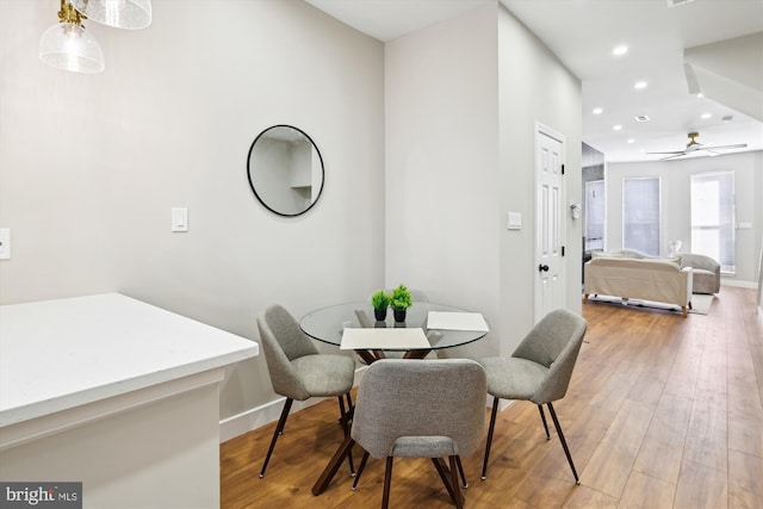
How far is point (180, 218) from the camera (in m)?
2.084
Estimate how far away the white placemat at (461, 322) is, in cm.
215.4
